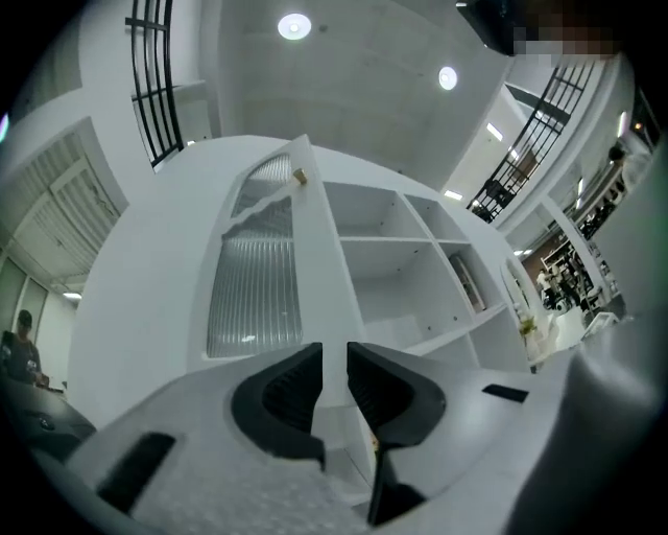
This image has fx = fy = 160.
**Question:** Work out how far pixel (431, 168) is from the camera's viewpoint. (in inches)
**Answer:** 161.1 in

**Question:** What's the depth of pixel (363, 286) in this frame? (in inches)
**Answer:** 25.0 in

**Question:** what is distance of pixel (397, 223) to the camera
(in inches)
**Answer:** 27.4 in

